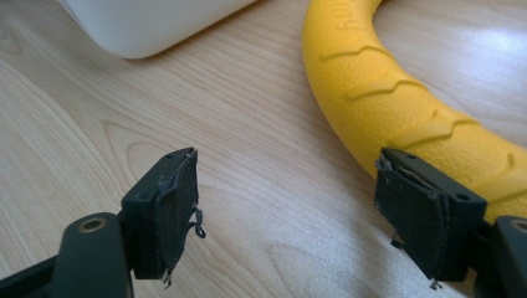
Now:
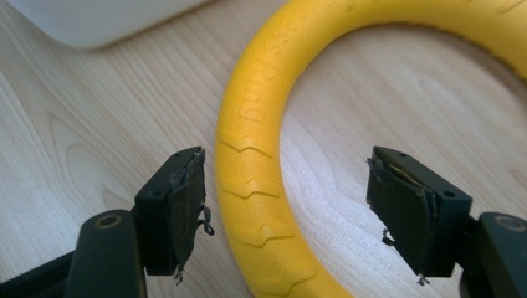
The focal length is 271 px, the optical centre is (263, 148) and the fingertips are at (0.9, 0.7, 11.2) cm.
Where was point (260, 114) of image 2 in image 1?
[360, 24]
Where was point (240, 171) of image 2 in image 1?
[367, 70]
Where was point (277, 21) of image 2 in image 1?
out of view
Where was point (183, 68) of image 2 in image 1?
[242, 56]
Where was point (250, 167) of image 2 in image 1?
[377, 63]
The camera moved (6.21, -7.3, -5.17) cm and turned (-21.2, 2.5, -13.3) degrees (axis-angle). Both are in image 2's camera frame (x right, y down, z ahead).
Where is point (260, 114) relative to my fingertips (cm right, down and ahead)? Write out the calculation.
Same point in image 1: (360, 24)
Lens distortion: small
Corrected for the turn = (360, 24) rotated by (21.2, -2.5, 13.3) degrees = (417, -89)
Shift in y = -89 − 114 = -203 px
Pixels from centre = -89 − 148 = -237 px
Depth = (focal length × move down − pixels from centre × move ahead) / shift = (271 × (-7.3) − (-237) × (-5.17)) / (-203) = (-1978.3 − 1225.29) / (-203) = -3203.59 / (-203) = 15.8 cm
Right of the camera = (x − centre x) × depth / focal length = (260 − 263) × 15.8 / 271 = -0.2 cm
Down from the camera = (y − centre y) × depth / focal length = (114 − 148) × 15.8 / 271 = -2.0 cm
From the fingertips = (right, down, depth) − fingertips = (-0.2, -2.0, 15.8) − (0.9, 0.7, 11.2) = (-1.1, -2.7, 4.6) cm
Would closing now pinch that exact spot? no
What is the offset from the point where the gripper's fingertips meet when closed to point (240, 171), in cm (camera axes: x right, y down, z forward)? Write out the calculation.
Same point in image 1: (367, 70)
Lens distortion: small
Corrected for the turn = (367, 70) rotated by (21.2, -2.5, 13.3) degrees = (401, -22)
Shift in y = -22 − 171 = -193 px
Pixels from centre = -22 − 148 = -170 px
Depth = (focal length × move down − pixels from centre × move ahead) / shift = (271 × (-7.3) − (-170) × (-5.17)) / (-193) = (-1978.3 − 878.9) / (-193) = -2857.2 / (-193) = 14.8 cm
Right of the camera = (x − centre x) × depth / focal length = (240 − 263) × 14.8 / 271 = -1.3 cm
Down from the camera = (y − centre y) × depth / focal length = (171 − 148) × 14.8 / 271 = 1.3 cm
From the fingertips = (right, down, depth) − fingertips = (-1.3, 1.3, 14.8) − (0.9, 0.7, 11.2) = (-2.2, 0.6, 3.6) cm
Would closing now pinch that exact spot? no
